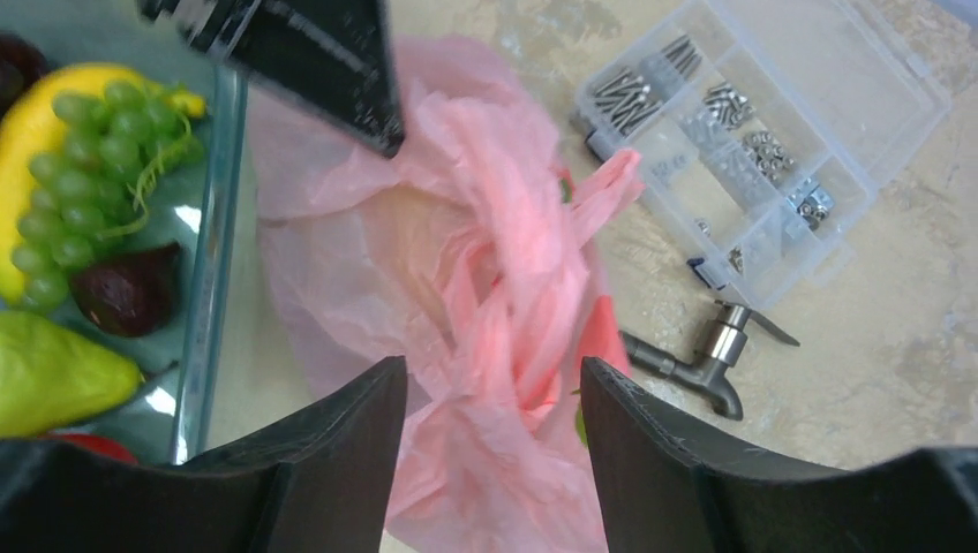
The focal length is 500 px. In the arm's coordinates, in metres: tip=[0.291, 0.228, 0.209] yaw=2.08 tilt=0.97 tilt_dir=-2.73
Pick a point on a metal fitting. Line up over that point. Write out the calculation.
Metal fitting: at (708, 358)
Where the gripper would land: (478, 369)
Offset right in the picture ≈ 0.177 m
Offset up in the picture ≈ 0.004 m
Picture right, in the arm's axes = (cos(yaw), sin(yaw)) = (cos(2.08), sin(2.08)) = (-0.487, 0.873)
Picture up, in the arm's axes = (-sin(yaw), cos(yaw)) = (-0.873, -0.487)
Move = offset right × picture right + offset up × picture up = 0.177 × (-0.487, 0.873) + 0.004 × (-0.873, -0.487) = (-0.090, 0.153) m
New position = tip + move = (0.291, 0.228) + (-0.090, 0.153) = (0.201, 0.381) m
Distance to move = √((-0.090)² + 0.153²) = 0.178 m
Lined up to begin with (within 0.02 m)? 0.178 ≥ 0.02, so no
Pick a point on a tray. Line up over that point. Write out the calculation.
Tray: at (212, 242)
Where the gripper would land: (478, 369)
Offset right in the picture ≈ -0.126 m
Offset up in the picture ≈ 0.062 m
Picture right, in the arm's axes = (cos(yaw), sin(yaw)) = (cos(2.08), sin(2.08)) = (-0.487, 0.873)
Picture up, in the arm's axes = (-sin(yaw), cos(yaw)) = (-0.873, -0.487)
Move = offset right × picture right + offset up × picture up = -0.126 × (-0.487, 0.873) + 0.062 × (-0.873, -0.487) = (0.007, -0.140) m
New position = tip + move = (0.291, 0.228) + (0.007, -0.140) = (0.298, 0.088) m
Distance to move = √(0.007² + (-0.140)²) = 0.140 m
Lined up to begin with (within 0.02 m)? 0.140 ≥ 0.02, so no
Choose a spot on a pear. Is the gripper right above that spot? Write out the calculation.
Pear: at (59, 373)
Where the gripper would land: (478, 369)
Offset right in the picture ≈ -0.212 m
Offset up in the picture ≈ -0.004 m
Picture right, in the arm's axes = (cos(yaw), sin(yaw)) = (cos(2.08), sin(2.08)) = (-0.487, 0.873)
Picture up, in the arm's axes = (-sin(yaw), cos(yaw)) = (-0.873, -0.487)
Move = offset right × picture right + offset up × picture up = -0.212 × (-0.487, 0.873) + (-0.004) × (-0.873, -0.487) = (0.107, -0.183) m
New position = tip + move = (0.291, 0.228) + (0.107, -0.183) = (0.398, 0.045) m
Distance to move = √(0.107² + (-0.183)²) = 0.212 m
Lined up (within 0.02 m)? 0.212 ≥ 0.02, so no
